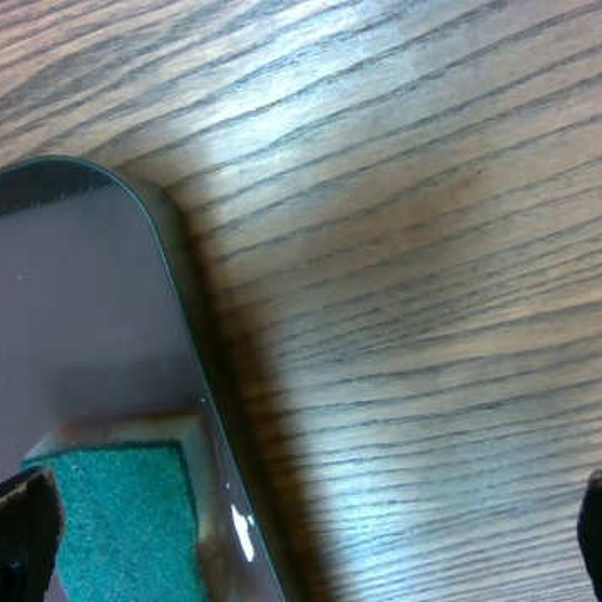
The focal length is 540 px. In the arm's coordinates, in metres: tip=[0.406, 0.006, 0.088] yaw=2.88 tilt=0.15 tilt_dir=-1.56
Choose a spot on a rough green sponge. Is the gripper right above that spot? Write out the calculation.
Rough green sponge: pixel (127, 549)
Going straight down, the gripper lands at: (330, 325)
Error right in the image ≈ -0.064 m
Error up in the image ≈ -0.069 m
Image right, in the arm's axes = (cos(yaw), sin(yaw)) = (cos(2.88), sin(2.88)) = (-0.966, 0.259)
Image up, in the arm's axes = (-sin(yaw), cos(yaw)) = (-0.259, -0.966)
Move = error right * image right + error up * image up = -0.064 * (-0.966, 0.259) + (-0.069) * (-0.259, -0.966) = (0.080, 0.050) m
Target = tip + move = (0.406, 0.006) + (0.080, 0.050) = (0.486, 0.056) m
Length of the move = sqrt(0.080^2 + 0.050^2) = 0.094 m
Lined up (within 0.02 m)? 0.094 >= 0.02, so no
